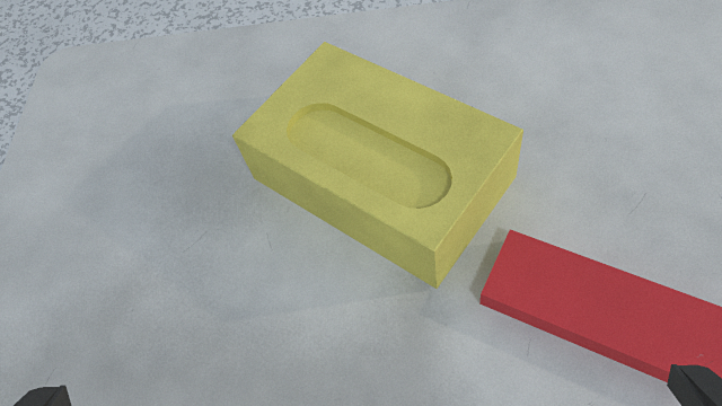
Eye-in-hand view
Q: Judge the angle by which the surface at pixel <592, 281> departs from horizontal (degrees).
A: 0
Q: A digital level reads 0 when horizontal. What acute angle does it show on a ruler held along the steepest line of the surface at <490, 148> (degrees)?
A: 0
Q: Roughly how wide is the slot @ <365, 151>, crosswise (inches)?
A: 1
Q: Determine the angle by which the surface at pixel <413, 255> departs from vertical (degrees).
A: 0
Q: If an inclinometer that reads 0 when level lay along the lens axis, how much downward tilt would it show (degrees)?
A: 57
